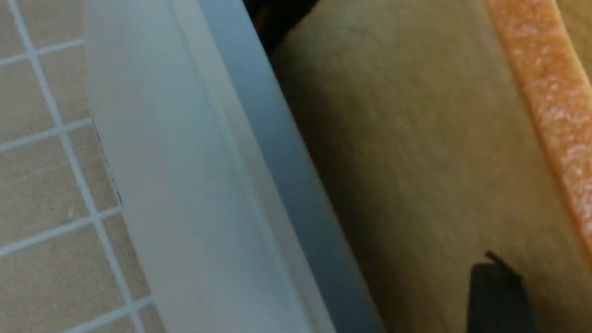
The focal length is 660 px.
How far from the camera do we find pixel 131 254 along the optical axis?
27.1 cm

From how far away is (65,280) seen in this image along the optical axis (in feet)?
0.865

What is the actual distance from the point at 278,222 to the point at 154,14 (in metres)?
0.052

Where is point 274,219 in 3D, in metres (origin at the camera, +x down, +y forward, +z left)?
(0.010, 0.125, 0.004)

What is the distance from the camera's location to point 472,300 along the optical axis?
0.338 ft

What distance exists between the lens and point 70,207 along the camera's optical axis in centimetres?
27.1

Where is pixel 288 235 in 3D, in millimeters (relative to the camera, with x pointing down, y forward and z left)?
(13, 126, 1)

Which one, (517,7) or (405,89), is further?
(405,89)

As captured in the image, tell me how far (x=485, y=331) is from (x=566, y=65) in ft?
0.142

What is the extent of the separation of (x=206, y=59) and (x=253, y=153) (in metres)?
0.021

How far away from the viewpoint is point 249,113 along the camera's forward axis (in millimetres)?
133

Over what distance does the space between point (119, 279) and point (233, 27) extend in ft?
0.522

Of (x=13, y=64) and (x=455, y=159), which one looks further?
(x=13, y=64)

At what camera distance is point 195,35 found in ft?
0.427

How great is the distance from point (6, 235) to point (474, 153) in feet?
0.678

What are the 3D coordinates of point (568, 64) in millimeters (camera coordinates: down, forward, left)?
(-16, 100, -43)

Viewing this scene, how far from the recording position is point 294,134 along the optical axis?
0.136 meters

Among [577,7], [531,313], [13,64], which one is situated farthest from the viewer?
[13,64]

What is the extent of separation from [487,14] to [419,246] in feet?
0.186

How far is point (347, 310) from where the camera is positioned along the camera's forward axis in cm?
12.8

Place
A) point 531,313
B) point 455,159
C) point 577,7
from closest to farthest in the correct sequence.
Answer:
1. point 531,313
2. point 455,159
3. point 577,7

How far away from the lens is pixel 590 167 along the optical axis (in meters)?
0.097

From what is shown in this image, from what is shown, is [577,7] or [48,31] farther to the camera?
[48,31]
